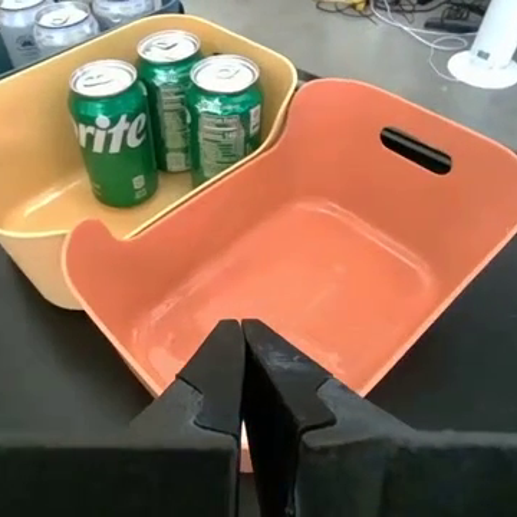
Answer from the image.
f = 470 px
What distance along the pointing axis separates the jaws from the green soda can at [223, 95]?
~282 millimetres
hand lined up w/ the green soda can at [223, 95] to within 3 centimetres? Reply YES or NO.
NO
